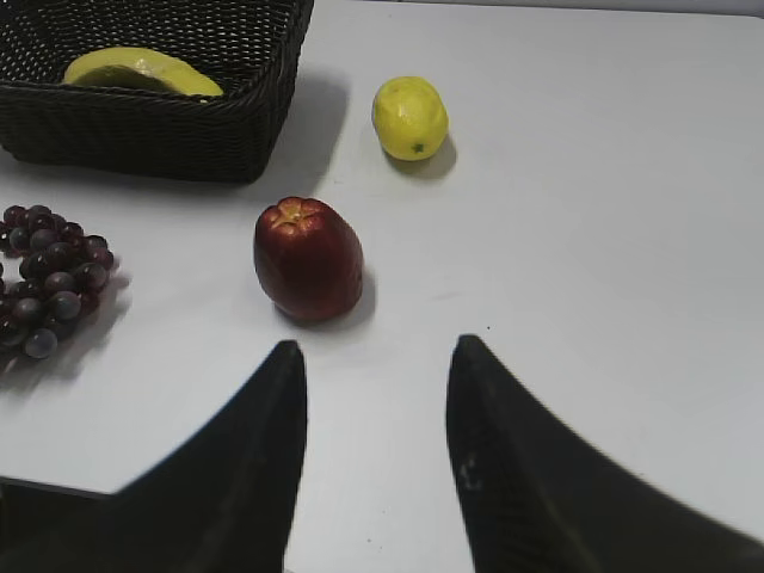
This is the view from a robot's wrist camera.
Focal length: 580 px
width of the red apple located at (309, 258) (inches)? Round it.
3 in.
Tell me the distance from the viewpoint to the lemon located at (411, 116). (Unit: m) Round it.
0.48 m.
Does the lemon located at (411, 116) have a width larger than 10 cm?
No.
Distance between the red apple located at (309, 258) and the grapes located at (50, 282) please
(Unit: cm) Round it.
19 cm.
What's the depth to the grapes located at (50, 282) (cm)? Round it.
41 cm.
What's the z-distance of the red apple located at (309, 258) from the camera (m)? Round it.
0.37 m.
